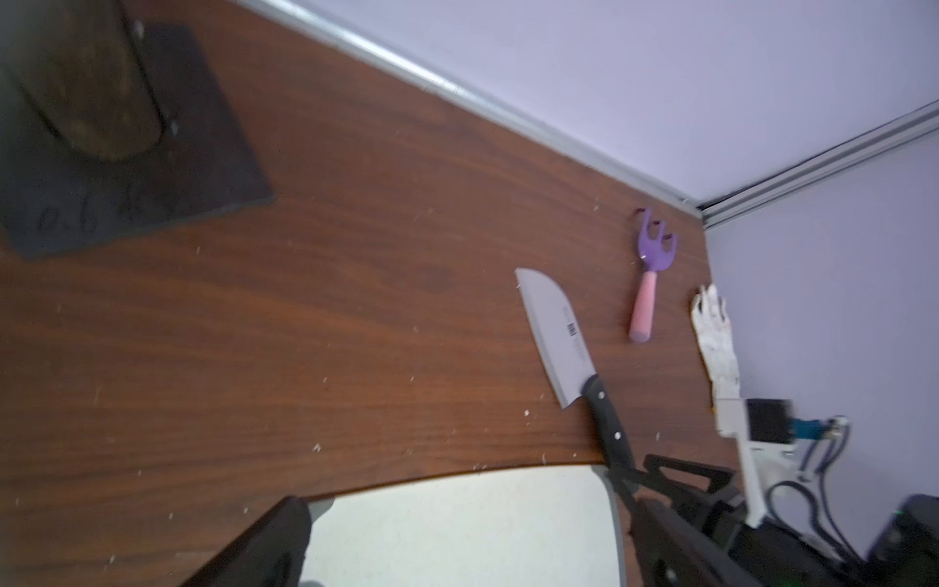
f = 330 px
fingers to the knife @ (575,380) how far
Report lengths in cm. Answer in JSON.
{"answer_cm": 31}
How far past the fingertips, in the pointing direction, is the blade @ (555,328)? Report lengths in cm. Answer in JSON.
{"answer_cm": 27}
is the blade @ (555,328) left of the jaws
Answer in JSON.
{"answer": false}
